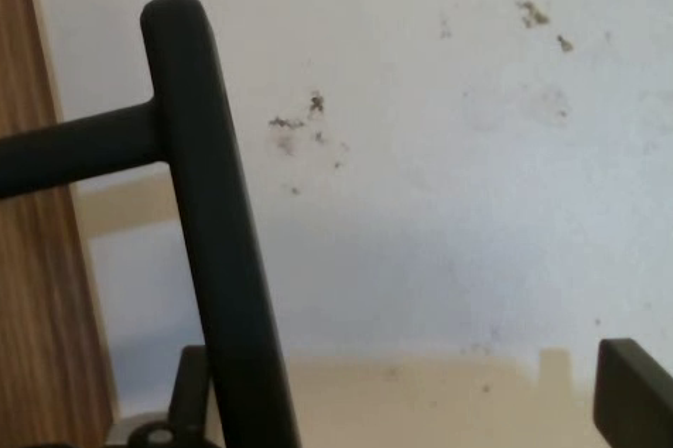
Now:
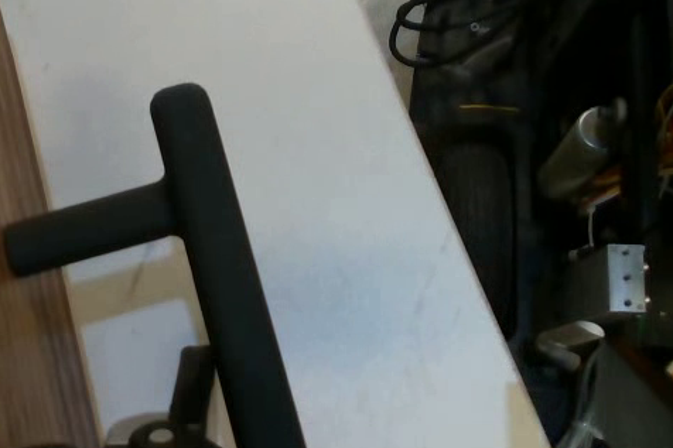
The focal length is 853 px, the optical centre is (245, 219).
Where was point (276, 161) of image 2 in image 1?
out of view
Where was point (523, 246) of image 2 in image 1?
out of view
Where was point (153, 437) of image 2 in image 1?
on the gripper
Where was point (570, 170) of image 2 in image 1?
out of view
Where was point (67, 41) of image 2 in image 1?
out of view
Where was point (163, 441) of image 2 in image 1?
on the gripper
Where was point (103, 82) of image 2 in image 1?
out of view
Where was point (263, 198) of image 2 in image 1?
out of view
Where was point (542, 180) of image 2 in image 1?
out of view
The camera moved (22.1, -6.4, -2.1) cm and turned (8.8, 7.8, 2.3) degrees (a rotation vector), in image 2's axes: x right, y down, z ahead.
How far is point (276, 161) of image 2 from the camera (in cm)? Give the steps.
Same point in image 1: out of view, so can't triangulate
Estimated depth ≈ 27.6 cm
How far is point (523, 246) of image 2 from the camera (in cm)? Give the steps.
Same point in image 1: out of view, so can't triangulate
Estimated depth ≈ 70.2 cm
